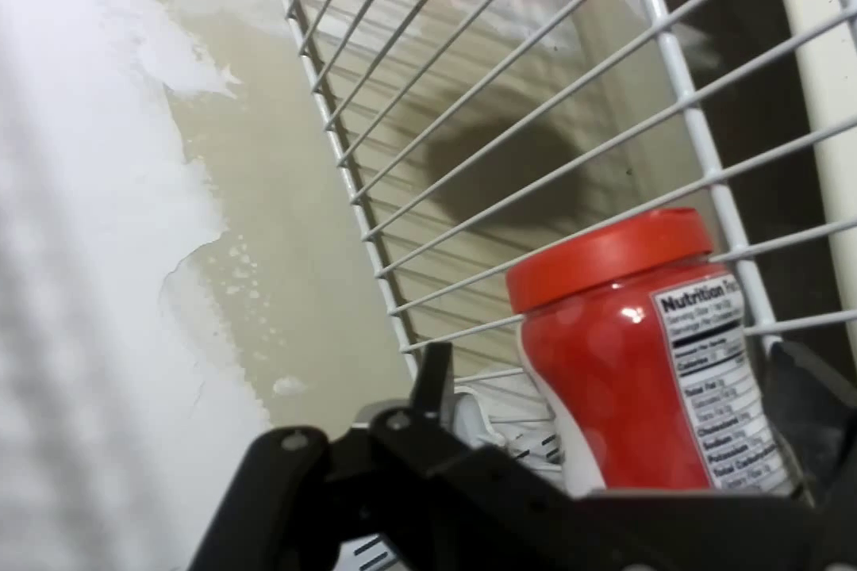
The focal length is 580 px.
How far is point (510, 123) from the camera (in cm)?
51.9
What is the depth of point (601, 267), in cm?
15.3
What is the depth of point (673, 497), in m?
0.095
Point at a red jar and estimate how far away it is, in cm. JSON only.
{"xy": [637, 367], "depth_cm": 15.1}
